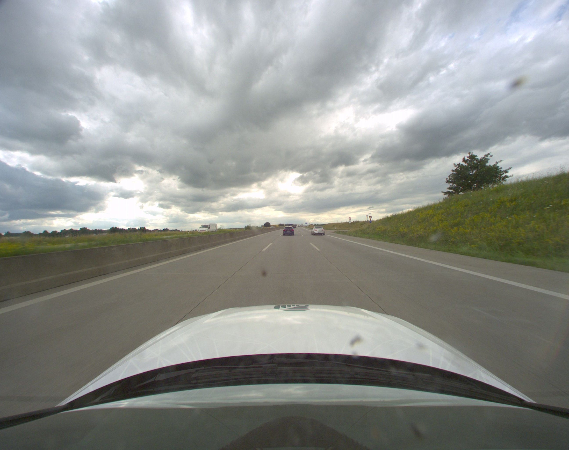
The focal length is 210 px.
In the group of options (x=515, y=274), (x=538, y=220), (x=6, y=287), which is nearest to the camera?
(x=6, y=287)

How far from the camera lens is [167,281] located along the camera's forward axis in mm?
6072

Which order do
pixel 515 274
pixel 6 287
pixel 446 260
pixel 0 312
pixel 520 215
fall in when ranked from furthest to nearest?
pixel 520 215, pixel 446 260, pixel 515 274, pixel 6 287, pixel 0 312

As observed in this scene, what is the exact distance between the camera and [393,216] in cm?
3335

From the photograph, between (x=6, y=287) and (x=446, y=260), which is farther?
(x=446, y=260)

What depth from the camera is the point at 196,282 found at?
5.93m

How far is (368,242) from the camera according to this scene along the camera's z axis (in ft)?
60.5

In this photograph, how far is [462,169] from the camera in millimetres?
28875

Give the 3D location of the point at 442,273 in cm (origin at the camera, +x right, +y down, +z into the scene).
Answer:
(470, 150, 651)

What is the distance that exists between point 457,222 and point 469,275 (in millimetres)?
14899

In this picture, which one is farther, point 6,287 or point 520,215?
point 520,215

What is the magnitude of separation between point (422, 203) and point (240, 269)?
3069 centimetres

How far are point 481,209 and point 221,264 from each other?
2205cm

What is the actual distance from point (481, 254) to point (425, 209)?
20.6m

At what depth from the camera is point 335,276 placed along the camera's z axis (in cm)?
635

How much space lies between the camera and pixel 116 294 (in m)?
4.92

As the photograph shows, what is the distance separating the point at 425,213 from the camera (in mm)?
25321

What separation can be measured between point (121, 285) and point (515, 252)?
55.9ft

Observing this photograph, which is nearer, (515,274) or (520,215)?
(515,274)

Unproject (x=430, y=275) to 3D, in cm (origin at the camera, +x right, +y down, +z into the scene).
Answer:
(426, 152, 638)

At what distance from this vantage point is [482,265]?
779 cm

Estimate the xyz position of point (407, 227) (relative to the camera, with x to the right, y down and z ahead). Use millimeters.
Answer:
(13599, 403, 24266)

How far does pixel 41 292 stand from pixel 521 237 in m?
19.7
